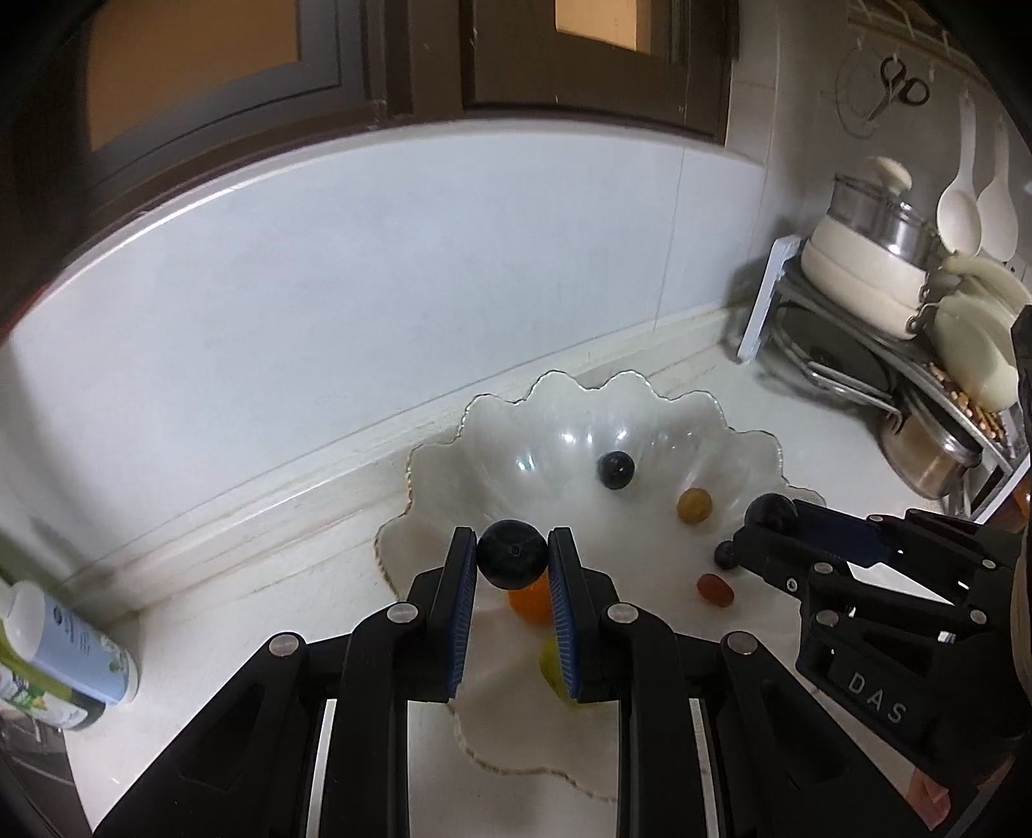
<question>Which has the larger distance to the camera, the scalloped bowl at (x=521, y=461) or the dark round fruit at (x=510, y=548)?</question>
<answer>The scalloped bowl.</answer>
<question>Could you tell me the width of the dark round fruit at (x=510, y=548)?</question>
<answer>Approx. 2.2 cm.</answer>
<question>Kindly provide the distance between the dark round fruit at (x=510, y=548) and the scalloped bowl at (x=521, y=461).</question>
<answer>Approx. 17.5 cm.</answer>
